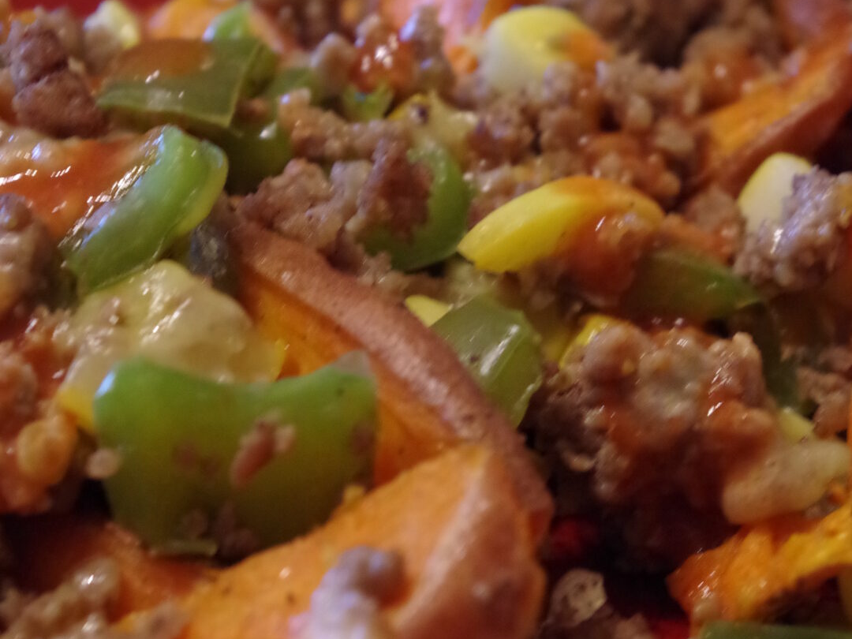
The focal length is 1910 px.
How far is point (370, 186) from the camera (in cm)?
12.8
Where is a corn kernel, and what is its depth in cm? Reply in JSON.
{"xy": [549, 221], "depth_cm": 12.7}
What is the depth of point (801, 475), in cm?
12.2
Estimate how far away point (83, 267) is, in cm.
11.8
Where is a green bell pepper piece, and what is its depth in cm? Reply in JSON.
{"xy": [207, 439], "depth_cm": 11.1}
